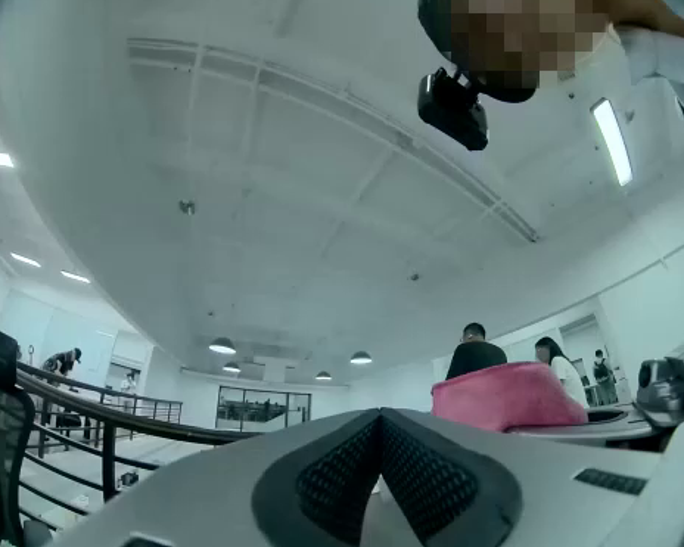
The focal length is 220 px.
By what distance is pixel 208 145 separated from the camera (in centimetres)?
233.4

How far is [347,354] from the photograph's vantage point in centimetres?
770.0

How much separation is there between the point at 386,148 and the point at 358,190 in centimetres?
66.6

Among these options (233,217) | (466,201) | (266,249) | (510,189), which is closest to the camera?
(510,189)

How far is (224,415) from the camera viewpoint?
605.1cm

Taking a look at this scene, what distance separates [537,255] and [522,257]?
0.266 m

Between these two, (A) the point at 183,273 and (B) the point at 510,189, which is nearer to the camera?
(B) the point at 510,189

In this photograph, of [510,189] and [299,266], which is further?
[299,266]

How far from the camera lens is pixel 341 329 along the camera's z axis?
6.274 m

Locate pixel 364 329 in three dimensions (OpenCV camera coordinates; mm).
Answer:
(636, 1618, 6251)

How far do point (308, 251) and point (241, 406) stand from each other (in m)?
5.895

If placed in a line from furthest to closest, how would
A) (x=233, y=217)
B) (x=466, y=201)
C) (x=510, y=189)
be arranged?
(x=233, y=217)
(x=466, y=201)
(x=510, y=189)

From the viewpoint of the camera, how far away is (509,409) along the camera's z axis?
128 mm

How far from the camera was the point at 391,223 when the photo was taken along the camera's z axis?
3254mm

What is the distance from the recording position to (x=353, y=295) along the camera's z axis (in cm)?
488.1

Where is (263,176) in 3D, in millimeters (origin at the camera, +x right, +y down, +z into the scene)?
(-1005, -1218, 2716)

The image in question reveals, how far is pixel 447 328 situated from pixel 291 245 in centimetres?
341.4

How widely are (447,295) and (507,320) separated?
144.7cm

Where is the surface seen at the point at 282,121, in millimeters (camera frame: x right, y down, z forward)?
(-669, -1593, 2157)

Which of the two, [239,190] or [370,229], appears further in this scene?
[370,229]

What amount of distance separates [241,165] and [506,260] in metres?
4.362

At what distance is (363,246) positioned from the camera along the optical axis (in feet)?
12.121

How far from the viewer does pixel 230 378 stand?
6.557 metres
